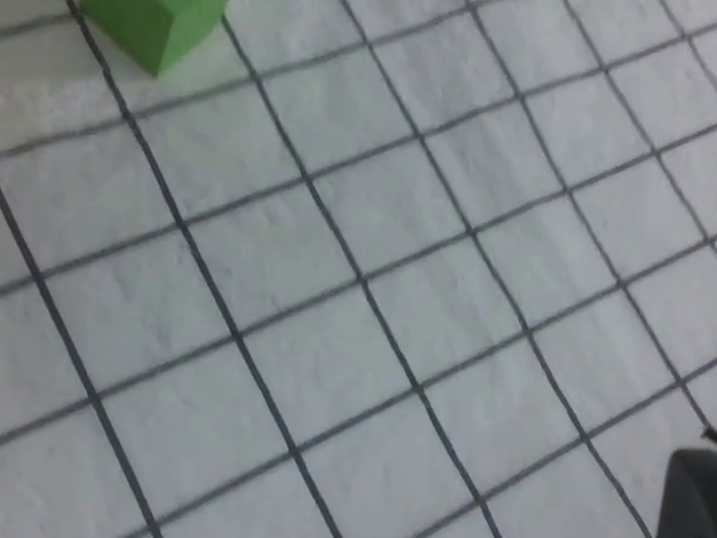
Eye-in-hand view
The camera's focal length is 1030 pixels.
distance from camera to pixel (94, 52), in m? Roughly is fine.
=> 0.33 meters
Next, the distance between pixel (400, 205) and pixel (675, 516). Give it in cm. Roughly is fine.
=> 25 centimeters
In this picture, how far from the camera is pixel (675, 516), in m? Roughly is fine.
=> 0.11 meters
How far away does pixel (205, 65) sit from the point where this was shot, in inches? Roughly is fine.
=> 14 inches
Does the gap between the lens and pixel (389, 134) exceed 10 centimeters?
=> yes
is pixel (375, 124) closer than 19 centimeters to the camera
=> no
